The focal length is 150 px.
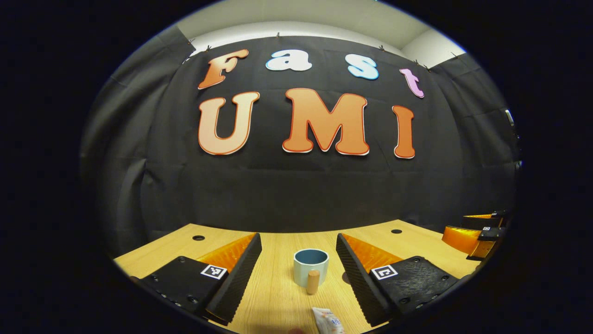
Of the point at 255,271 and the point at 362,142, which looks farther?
the point at 362,142

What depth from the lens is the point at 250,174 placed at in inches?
23.33

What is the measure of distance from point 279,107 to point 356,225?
0.71 m

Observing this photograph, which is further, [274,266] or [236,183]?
[236,183]

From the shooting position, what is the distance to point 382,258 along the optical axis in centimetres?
8.1

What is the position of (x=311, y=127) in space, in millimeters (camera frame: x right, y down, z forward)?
(61, -202, 582)

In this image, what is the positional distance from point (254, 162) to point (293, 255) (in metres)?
0.43

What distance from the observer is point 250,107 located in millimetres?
568

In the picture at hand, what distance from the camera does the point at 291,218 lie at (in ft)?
2.02

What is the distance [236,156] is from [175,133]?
1.348 ft

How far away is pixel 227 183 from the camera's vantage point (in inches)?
23.30

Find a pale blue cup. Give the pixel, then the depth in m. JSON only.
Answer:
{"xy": [311, 267], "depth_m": 0.247}

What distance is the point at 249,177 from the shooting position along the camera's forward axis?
593 millimetres

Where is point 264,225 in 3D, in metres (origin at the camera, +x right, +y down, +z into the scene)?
(-0.146, 0.275, 0.614)

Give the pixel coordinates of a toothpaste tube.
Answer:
[326, 321]

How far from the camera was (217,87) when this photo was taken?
0.55 m

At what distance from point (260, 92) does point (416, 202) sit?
1.06 metres

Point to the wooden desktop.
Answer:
[273, 301]

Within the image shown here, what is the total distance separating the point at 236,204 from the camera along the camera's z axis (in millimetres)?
602
